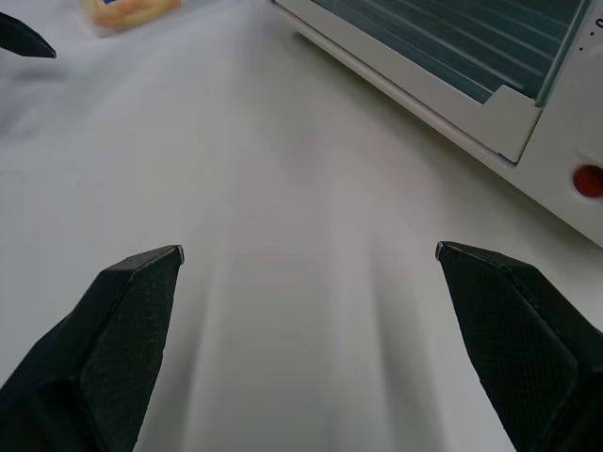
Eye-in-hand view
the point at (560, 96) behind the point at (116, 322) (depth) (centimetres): 6
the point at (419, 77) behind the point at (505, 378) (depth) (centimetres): 12
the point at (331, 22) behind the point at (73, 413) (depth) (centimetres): 18
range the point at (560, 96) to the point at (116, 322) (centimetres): 15
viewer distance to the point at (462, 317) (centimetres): 9
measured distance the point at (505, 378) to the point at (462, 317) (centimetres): 2
